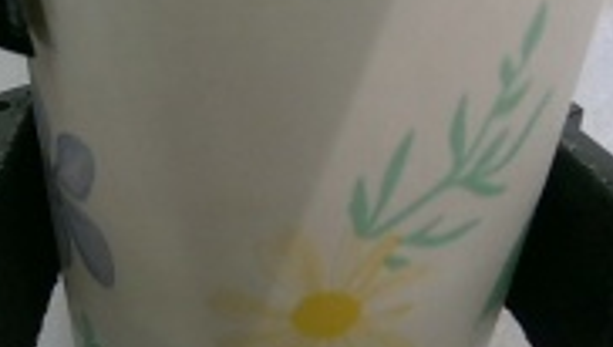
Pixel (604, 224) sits 3.1 in from the camera.
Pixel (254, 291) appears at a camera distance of 2.5 in.
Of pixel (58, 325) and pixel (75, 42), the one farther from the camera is pixel (58, 325).
